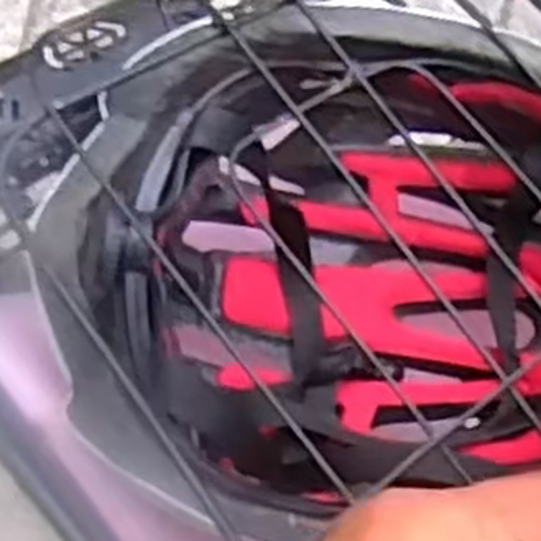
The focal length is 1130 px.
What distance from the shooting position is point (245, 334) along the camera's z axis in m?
0.492

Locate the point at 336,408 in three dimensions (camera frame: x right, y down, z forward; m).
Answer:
(0.028, 0.059, 0.483)

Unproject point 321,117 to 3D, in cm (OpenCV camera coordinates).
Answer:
(2.3, -6.6, 50.2)

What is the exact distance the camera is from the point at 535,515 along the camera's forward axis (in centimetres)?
26.5

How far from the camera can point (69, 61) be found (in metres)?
0.494

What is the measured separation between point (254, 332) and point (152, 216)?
0.418ft

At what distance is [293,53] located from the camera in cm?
44.1

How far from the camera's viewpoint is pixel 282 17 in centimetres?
42.8

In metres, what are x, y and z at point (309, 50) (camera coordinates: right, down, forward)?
(0.016, -0.084, 0.442)

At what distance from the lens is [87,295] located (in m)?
0.418

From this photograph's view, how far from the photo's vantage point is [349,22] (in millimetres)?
437

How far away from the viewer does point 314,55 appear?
1.451 ft

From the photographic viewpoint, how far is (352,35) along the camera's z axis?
0.438 m
